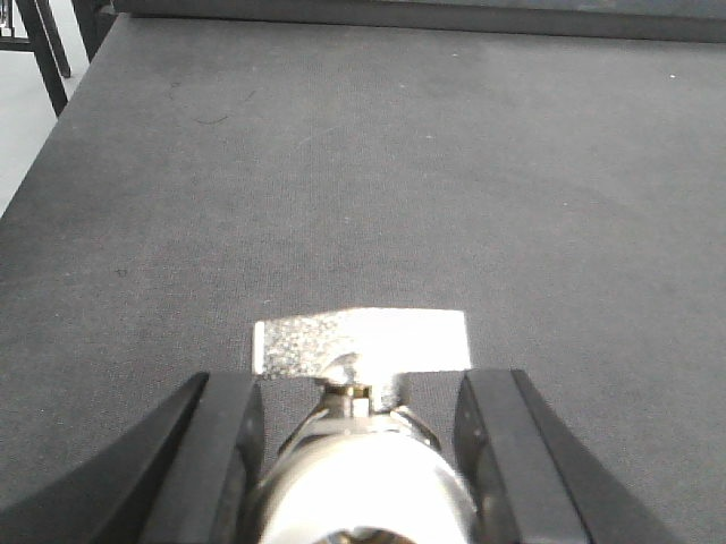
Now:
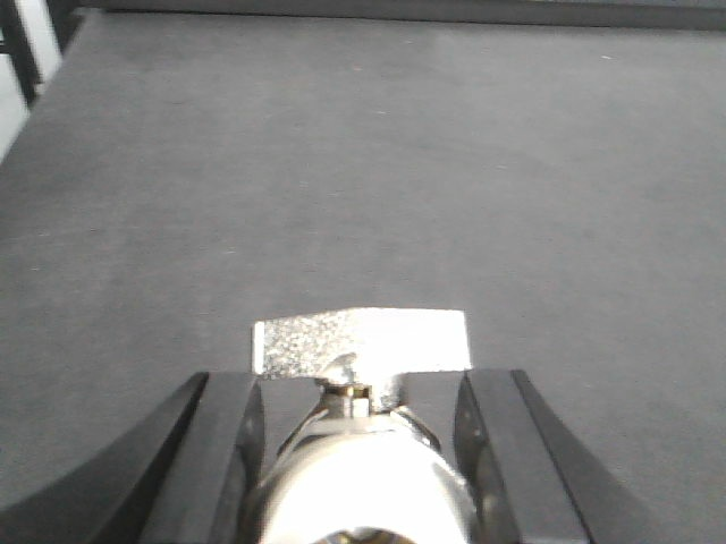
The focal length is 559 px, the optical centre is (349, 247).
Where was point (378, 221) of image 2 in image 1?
[428, 266]
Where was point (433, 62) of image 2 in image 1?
[485, 79]
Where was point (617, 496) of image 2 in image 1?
on the gripper
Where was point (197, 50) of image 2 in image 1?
[232, 62]
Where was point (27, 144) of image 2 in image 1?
[50, 166]
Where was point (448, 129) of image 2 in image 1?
[503, 158]
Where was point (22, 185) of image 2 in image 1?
[43, 214]
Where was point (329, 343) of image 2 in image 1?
moved
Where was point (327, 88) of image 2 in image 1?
[370, 108]
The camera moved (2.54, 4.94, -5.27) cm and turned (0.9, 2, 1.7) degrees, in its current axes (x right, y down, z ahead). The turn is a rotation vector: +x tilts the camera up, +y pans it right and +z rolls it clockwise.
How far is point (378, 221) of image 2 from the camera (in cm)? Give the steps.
Match in image 1: (428, 266)
Lens distortion: small
With the camera's turn undone = (428, 266) rotated by (-0.9, -2, -1.7) degrees = (409, 273)
Shift in y = 273 - 221 = 52 px
Pixels from centre = 273 - 247 = 26 px
Depth = (focal length × move down - pixels from centre × move ahead) / shift = (559 × 4.94 - 26 × (-5.27)) / 52 = (2761.46 - (-137.02)) / 52 = 2898.48 / 52 = 55.7 cm
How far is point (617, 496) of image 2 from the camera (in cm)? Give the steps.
Match in image 1: it moves with the camera, so can't triangulate
Depth by eye ≈ 7.9 cm
